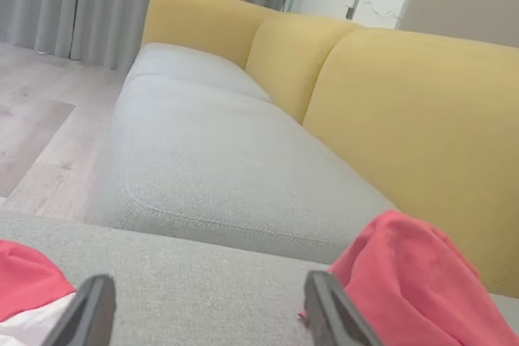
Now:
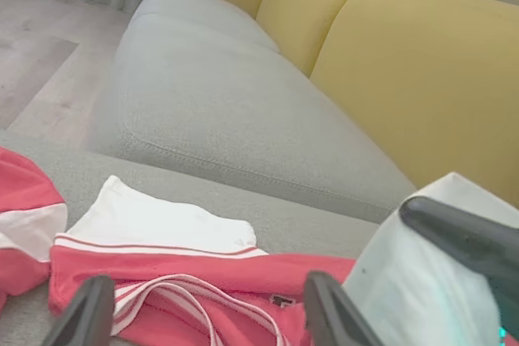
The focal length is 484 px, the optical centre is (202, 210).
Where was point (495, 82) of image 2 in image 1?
[489, 122]
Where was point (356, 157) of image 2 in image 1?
[359, 205]
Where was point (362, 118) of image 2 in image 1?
[360, 163]
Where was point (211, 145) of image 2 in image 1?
[214, 207]
